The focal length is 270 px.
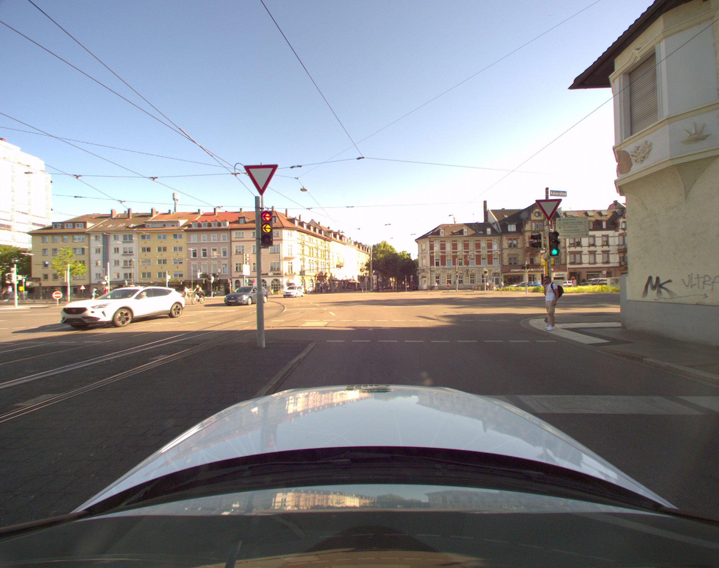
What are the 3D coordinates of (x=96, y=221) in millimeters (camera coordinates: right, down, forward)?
(-62187, -14069, 62536)

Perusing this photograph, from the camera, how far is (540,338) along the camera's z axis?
7.25m

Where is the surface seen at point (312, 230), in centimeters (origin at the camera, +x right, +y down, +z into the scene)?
(-1363, -1333, 7001)

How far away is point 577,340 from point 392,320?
5754mm

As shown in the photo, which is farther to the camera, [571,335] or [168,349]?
[571,335]

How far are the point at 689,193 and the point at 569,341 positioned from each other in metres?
4.12

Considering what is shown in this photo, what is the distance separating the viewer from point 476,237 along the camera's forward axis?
188 ft

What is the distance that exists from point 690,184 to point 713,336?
10.8 ft

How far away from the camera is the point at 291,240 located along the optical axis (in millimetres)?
58897

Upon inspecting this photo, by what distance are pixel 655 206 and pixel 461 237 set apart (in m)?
52.4

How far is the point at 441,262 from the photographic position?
57490mm

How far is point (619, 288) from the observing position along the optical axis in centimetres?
769

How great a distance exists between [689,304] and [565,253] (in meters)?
62.3

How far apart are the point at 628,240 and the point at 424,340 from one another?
6356 millimetres

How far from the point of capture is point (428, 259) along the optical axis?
57.6 metres

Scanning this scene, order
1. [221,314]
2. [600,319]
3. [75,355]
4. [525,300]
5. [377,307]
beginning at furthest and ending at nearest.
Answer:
[525,300]
[377,307]
[221,314]
[600,319]
[75,355]

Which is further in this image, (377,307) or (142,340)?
(377,307)

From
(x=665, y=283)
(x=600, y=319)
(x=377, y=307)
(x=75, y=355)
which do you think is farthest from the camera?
(x=377, y=307)

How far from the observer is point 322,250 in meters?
72.7

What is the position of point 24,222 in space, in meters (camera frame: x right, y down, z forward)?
(-97.53, -16.85, 77.12)

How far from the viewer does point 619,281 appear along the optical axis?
776cm

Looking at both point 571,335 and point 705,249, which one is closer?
point 705,249

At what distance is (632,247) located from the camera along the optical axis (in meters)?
7.41
